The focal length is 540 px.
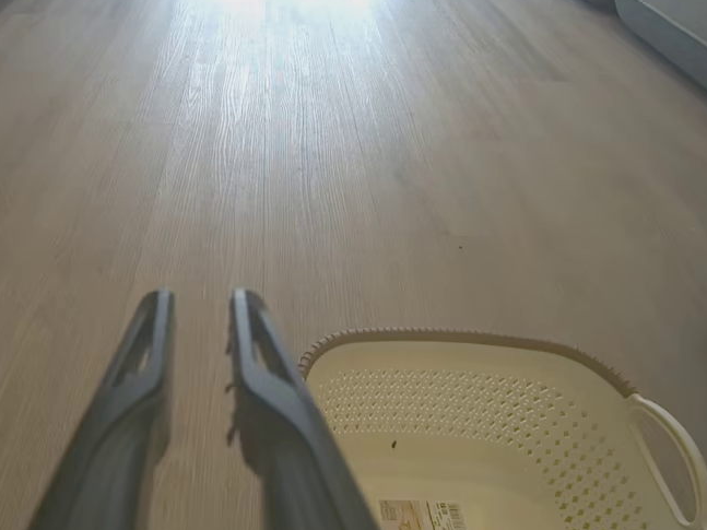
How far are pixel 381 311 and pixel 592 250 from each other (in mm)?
373

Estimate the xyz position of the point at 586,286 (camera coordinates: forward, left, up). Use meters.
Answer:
(0.861, -0.321, -0.029)

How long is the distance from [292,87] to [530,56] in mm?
663

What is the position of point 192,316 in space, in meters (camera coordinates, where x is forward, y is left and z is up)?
(0.686, 0.211, -0.069)

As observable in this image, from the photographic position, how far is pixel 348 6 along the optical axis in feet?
5.454

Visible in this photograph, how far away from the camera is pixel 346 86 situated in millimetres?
1248

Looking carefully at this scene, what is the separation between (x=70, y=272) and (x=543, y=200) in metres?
0.791

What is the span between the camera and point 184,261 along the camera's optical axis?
29.89 inches

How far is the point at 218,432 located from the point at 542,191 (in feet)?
2.374

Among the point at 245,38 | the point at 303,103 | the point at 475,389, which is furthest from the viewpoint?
the point at 245,38

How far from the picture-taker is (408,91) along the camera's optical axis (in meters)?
1.265

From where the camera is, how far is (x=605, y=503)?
1.733ft

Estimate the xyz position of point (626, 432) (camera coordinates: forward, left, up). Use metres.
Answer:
(0.519, -0.224, -0.140)

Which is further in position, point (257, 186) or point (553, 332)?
point (257, 186)

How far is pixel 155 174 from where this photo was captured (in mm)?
899

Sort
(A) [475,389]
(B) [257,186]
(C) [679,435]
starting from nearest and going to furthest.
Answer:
(C) [679,435] < (A) [475,389] < (B) [257,186]

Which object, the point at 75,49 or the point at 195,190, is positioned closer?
the point at 195,190

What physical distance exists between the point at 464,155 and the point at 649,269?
1.169 feet

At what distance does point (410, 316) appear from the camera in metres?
0.761

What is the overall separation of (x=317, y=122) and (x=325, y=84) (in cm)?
18.4

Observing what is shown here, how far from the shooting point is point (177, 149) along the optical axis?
966mm

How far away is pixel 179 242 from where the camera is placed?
78.5 cm
